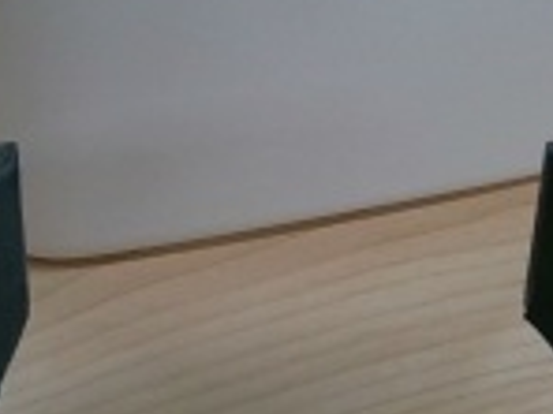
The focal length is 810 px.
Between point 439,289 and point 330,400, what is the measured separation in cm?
5.5

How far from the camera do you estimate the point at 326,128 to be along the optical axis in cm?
21.0

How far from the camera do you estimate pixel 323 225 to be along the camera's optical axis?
26.3cm

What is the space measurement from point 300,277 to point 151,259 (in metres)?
0.045

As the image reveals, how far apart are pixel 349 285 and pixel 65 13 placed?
132 millimetres

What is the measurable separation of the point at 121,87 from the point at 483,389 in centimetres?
13.7

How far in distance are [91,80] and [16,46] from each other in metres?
0.017

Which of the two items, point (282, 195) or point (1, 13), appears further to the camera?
point (282, 195)

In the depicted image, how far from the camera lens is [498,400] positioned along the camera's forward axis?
0.238 meters

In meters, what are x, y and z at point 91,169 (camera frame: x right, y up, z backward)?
(-0.045, 0.009, -0.193)

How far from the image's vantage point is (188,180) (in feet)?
0.682

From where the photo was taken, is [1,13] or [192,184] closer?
[1,13]

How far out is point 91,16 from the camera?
154 mm

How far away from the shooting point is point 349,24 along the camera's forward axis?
180 millimetres

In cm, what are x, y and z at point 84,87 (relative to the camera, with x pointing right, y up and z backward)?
(-4.2, 2.6, -17.0)

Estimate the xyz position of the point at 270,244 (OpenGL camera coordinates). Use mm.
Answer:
(-2, -11, -254)

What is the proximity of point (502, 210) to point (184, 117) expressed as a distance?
14.1 cm

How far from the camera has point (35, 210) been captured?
0.665 feet

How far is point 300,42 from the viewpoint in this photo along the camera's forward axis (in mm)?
179

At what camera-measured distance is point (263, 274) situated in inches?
9.71
